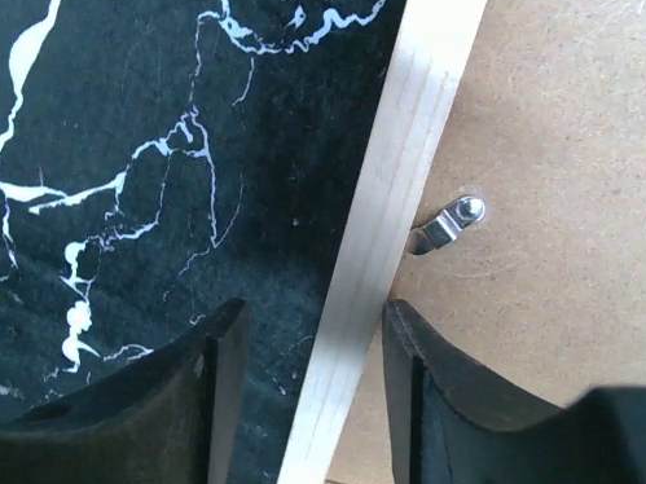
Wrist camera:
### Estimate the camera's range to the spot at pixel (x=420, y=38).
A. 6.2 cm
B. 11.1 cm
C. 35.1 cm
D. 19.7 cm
B

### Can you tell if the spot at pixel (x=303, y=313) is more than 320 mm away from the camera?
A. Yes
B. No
B

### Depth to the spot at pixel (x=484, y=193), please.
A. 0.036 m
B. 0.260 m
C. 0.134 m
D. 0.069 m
C

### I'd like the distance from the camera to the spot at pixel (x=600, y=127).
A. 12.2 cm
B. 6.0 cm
A

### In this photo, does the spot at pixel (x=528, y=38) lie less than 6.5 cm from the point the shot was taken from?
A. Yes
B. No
B

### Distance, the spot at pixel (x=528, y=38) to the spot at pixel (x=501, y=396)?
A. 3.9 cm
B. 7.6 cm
B

